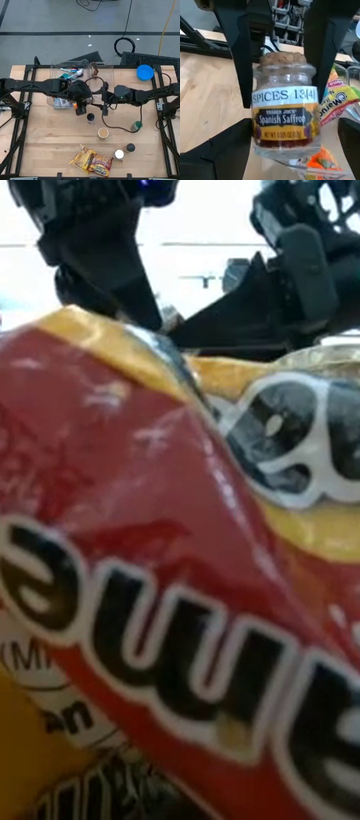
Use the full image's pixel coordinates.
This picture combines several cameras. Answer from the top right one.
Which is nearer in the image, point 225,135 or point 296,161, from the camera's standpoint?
point 225,135

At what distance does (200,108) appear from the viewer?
35.6 cm

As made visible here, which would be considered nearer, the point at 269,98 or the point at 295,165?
the point at 269,98

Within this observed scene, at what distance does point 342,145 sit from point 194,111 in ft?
1.037

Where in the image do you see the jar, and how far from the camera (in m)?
(285, 106), 0.091 m

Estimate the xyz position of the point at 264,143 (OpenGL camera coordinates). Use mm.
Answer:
(-3, -29, -94)

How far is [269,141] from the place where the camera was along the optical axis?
9.2 cm

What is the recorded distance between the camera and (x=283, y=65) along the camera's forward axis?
9.6 centimetres

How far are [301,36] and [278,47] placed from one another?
168.6 centimetres

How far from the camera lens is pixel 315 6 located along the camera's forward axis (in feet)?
0.404

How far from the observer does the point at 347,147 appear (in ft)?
0.295

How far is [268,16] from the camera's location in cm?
45.2

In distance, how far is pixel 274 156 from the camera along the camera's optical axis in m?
0.094

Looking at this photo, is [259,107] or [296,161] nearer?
[259,107]

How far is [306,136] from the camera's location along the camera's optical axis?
0.091 m

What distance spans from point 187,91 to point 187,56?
15.9cm

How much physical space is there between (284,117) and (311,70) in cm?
3.2

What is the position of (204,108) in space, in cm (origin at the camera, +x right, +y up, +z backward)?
(-13.0, -3.8, -35.8)
